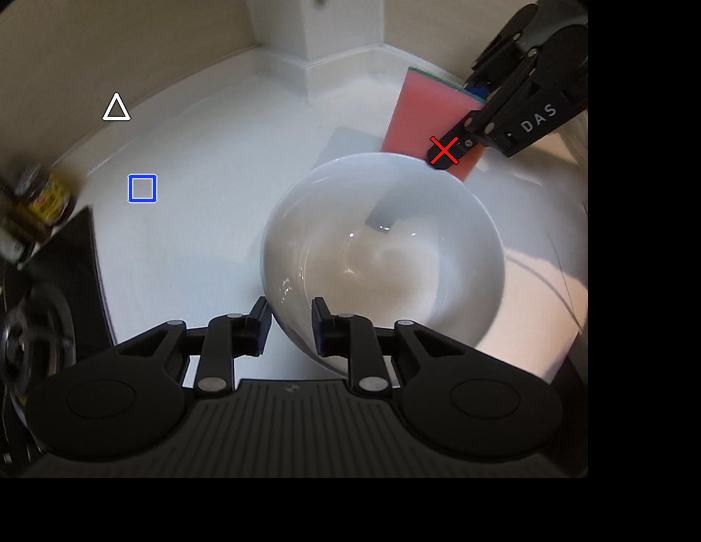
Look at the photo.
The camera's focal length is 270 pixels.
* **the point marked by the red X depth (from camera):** 0.16 metres
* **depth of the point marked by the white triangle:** 0.30 metres
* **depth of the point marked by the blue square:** 0.30 metres
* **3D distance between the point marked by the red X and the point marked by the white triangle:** 0.43 metres
